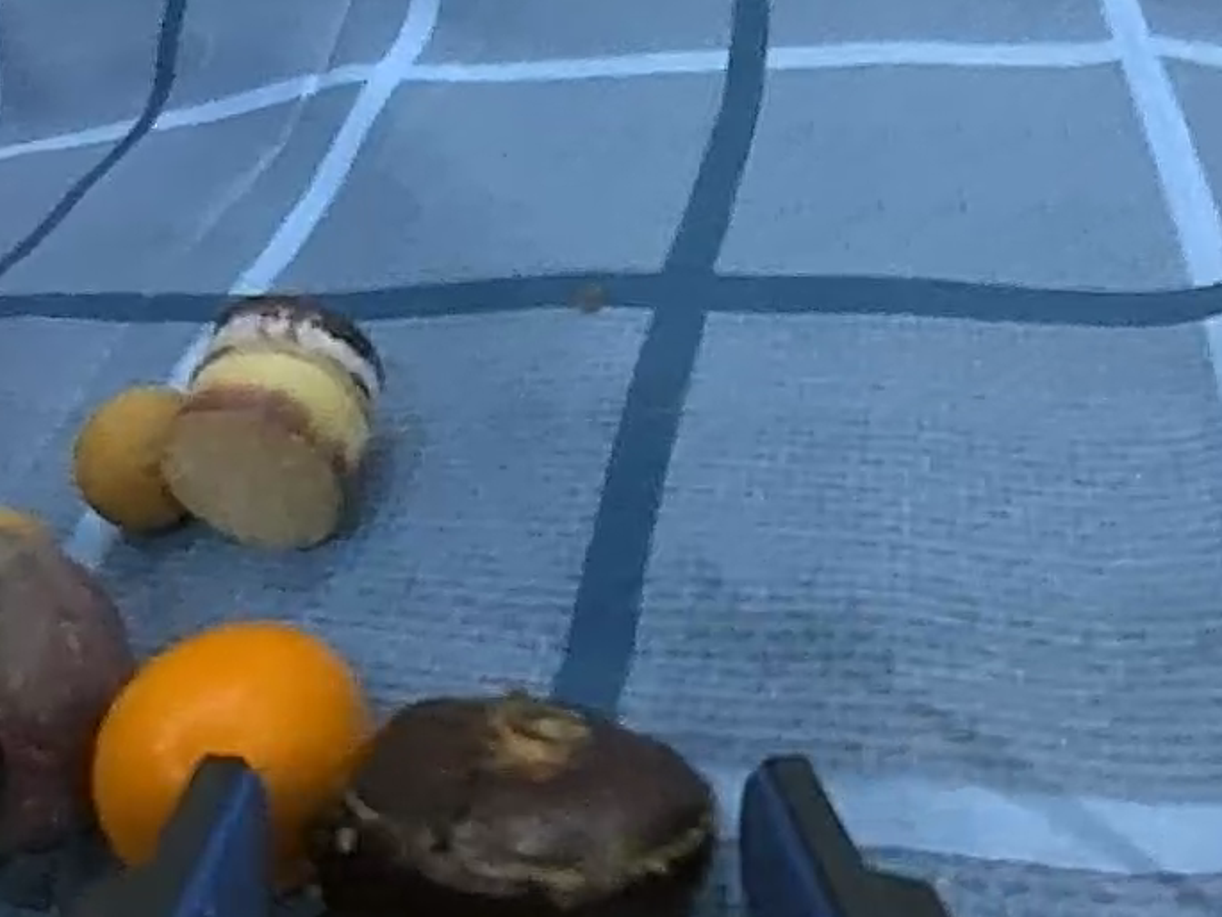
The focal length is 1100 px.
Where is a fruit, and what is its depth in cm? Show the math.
Position in the image: (116, 457)
Endpoints: (126, 392), (132, 533)
Span in the image = √((132 − 126)² + (533 − 392)²) = 141 px
Actual span ≈ 2.6 cm
Depth = focal length × actual span ÷ span in the image = 1100 × 2.6 ÷ 141 = 20.3 cm
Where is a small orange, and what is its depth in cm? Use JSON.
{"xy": [255, 691], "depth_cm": 13.3}
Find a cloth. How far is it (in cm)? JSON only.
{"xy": [989, 297], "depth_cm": 18.5}
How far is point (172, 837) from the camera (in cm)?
9.9
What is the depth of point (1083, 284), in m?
0.18
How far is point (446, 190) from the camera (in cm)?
25.9
